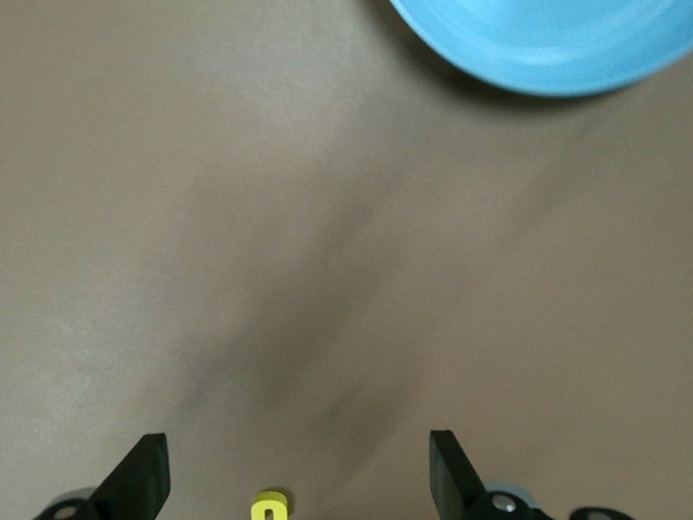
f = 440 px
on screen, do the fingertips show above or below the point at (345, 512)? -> In the 2D image, the fingertips are above the point at (345, 512).
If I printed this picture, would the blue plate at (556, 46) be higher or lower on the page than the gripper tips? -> The blue plate at (556, 46) is higher in the picture.
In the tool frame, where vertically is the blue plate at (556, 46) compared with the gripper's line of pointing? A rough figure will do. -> Estimate: 16cm up.
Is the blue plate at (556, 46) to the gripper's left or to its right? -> The blue plate at (556, 46)? right.
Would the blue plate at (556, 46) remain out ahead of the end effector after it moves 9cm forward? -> No.
